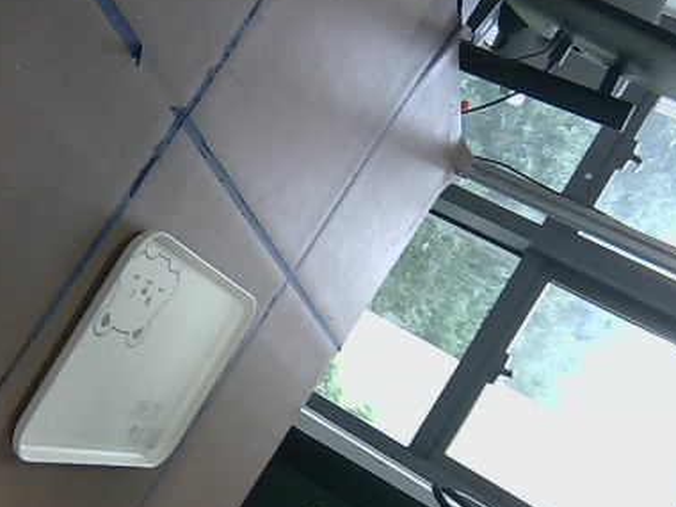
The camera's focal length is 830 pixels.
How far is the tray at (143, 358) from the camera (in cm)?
83.7
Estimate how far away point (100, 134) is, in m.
0.614
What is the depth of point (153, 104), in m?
0.655
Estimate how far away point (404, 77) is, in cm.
115.1
